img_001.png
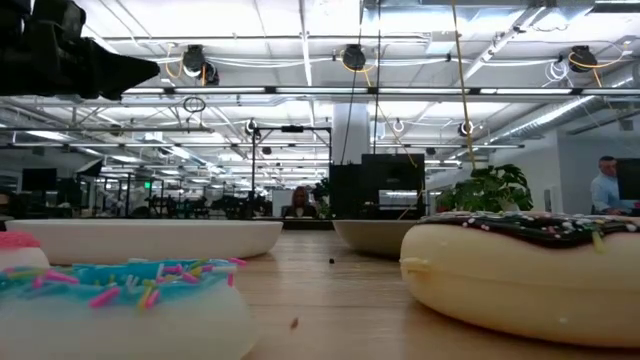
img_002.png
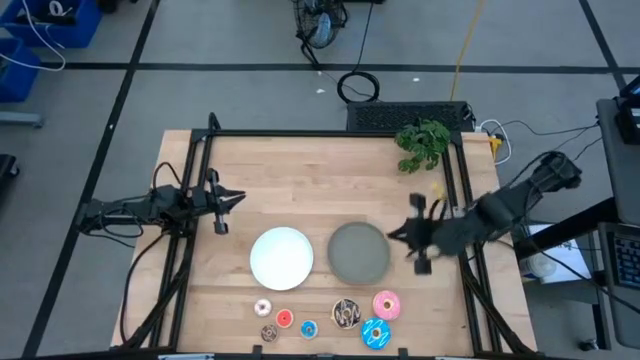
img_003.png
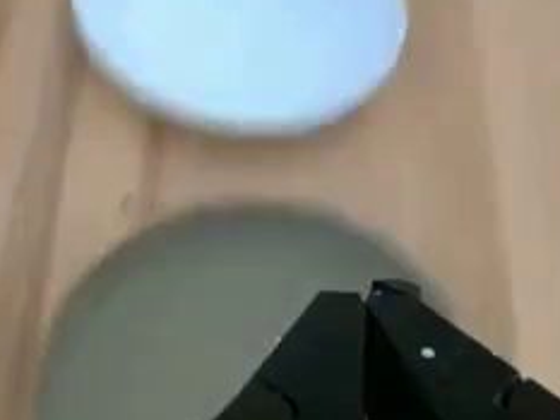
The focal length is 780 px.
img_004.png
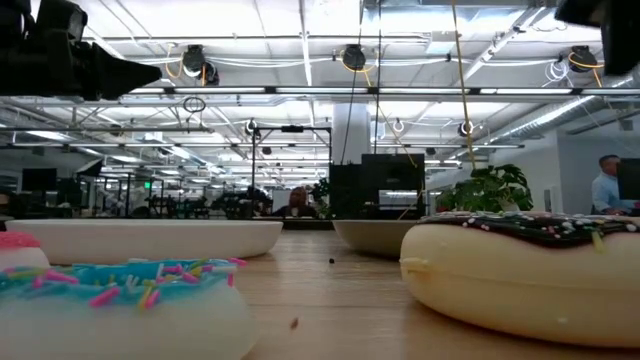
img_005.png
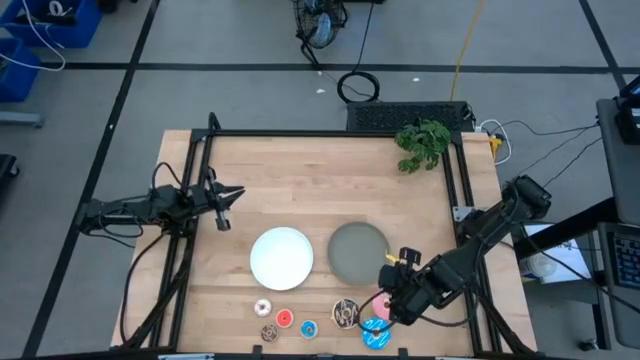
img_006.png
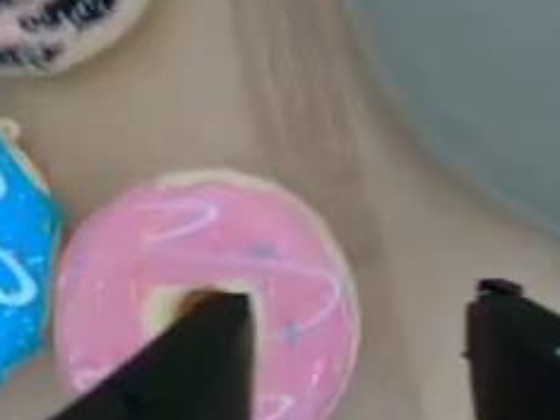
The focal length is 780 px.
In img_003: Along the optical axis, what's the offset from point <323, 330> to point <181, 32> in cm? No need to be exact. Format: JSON {"value_cm": 34}
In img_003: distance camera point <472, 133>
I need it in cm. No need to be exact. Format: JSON {"value_cm": 44}
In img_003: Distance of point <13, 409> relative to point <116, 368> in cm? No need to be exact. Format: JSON {"value_cm": 5}
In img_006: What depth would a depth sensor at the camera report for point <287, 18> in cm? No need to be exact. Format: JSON {"value_cm": 22}
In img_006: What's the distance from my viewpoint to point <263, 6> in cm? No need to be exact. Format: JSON {"value_cm": 22}
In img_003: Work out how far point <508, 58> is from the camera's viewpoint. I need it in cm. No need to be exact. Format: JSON {"value_cm": 47}
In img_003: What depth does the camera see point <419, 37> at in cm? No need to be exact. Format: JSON {"value_cm": 47}
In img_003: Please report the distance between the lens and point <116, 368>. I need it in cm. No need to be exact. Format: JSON {"value_cm": 34}
